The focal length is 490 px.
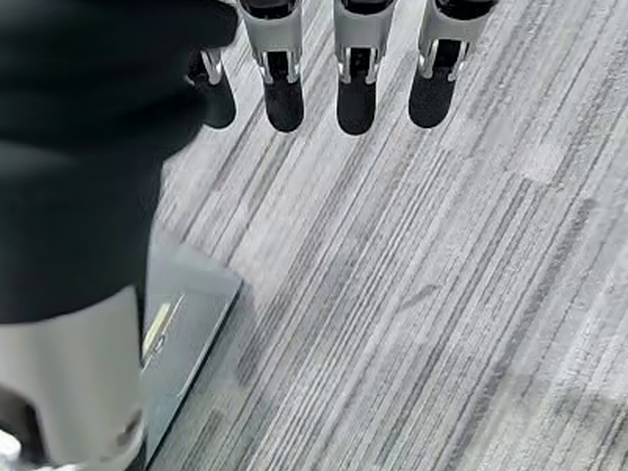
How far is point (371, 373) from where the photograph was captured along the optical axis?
23.18 inches

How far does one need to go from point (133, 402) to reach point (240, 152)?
0.699m

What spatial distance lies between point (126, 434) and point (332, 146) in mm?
629

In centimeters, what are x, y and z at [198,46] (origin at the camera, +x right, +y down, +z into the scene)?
(-1.6, -2.6, 6.8)

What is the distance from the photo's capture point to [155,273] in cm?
54.5

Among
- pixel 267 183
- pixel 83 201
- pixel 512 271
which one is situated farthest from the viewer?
pixel 267 183

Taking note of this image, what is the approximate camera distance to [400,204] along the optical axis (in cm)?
62.5

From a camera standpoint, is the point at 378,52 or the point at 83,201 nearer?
the point at 83,201

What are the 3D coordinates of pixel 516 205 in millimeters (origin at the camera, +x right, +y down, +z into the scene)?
(231, -34, 563)

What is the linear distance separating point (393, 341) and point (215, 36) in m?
0.549

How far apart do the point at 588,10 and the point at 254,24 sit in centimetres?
59.5

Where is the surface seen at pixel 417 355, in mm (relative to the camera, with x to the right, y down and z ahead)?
(120, 141, 571)

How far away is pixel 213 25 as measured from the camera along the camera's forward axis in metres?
0.068

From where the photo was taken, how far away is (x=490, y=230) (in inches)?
22.38

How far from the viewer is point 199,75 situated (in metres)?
0.143

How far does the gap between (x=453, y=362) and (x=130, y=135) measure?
0.547m

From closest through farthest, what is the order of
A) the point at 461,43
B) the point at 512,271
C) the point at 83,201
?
the point at 83,201 < the point at 461,43 < the point at 512,271

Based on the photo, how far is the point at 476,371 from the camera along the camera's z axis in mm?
540

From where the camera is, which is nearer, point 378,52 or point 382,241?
point 378,52

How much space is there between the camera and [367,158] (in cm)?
66.0

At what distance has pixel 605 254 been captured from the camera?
515 millimetres

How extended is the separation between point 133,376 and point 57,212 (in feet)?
0.116
